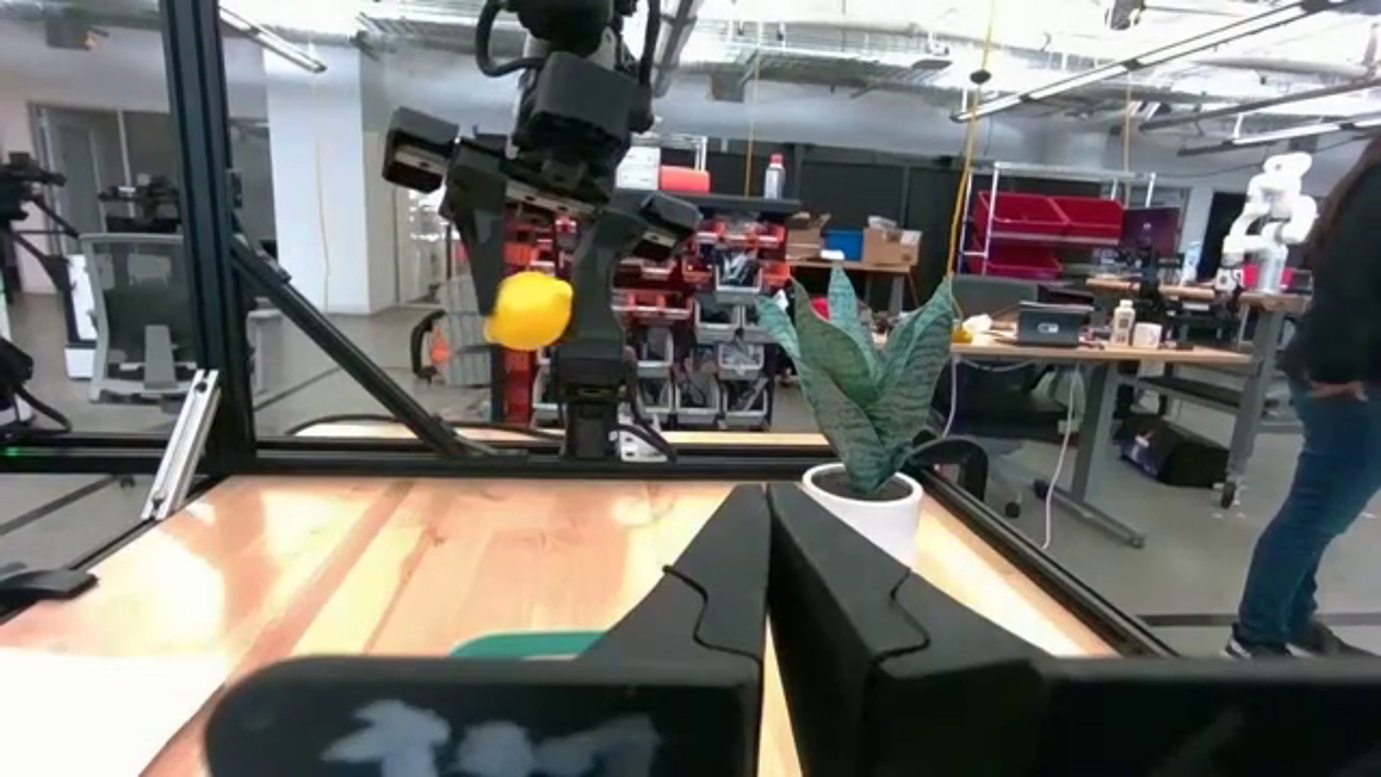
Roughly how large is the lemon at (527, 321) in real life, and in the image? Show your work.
True span ≈ 4.3 cm
Edge pixels: (518, 349), (543, 275)
Apparent span = √((543 − 518)² + (349 − 275)²) = 78 px
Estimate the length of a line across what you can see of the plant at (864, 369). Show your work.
True span ≈ 11.6 cm
Edge pixels: (807, 401), (952, 321)
Apparent span = √((952 − 807)² + (401 − 321)²) = 166 px
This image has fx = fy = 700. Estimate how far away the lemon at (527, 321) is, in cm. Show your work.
Distance = focal length × true span ÷ apparent span = 700 × 4.3 ÷ 78 = 38.6 cm
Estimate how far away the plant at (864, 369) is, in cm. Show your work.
Distance = focal length × true span ÷ apparent span = 700 × 11.6 ÷ 166 = 48.9 cm
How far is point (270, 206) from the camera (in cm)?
510.4
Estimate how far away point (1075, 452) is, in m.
3.189
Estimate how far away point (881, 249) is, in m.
4.635
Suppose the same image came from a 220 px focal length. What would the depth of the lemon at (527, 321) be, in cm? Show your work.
Distance = focal length × true span ÷ apparent span = 220 × 4.3 ÷ 78 = 12.1 cm
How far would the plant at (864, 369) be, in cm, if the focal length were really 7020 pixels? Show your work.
Distance = focal length × true span ÷ apparent span = 7020 × 11.6 ÷ 166 = 490.6 cm
